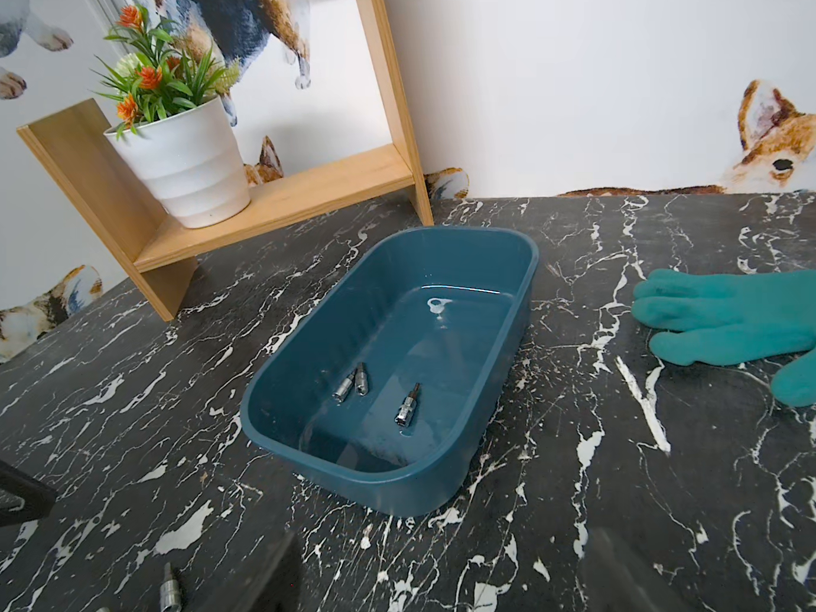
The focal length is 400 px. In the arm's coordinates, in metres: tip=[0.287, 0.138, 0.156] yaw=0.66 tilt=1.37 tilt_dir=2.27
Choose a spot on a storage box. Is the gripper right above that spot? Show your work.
Storage box: pixel (384, 485)
Going straight down, the gripper lands: below the image
Gap right in the image ≈ -0.049 m
Gap up in the image ≈ 0.069 m
Image right, in the arm's axes = (cos(yaw), sin(yaw)) = (cos(0.66), sin(0.66)) = (0.790, 0.613)
Image up, in the arm's axes = (-sin(yaw), cos(yaw)) = (-0.613, 0.790)
Move = gap right · image right + gap up · image up = -0.049 · (0.790, 0.613) + 0.069 · (-0.613, 0.790) = (-0.081, 0.024) m
Goal = tip + move = (0.287, 0.138) + (-0.081, 0.024) = (0.206, 0.162) m
Length of the move = √((-0.081)² + 0.024²) = 0.084 m
Lined up (within 0.02 m)? 0.084 ≥ 0.02, so no
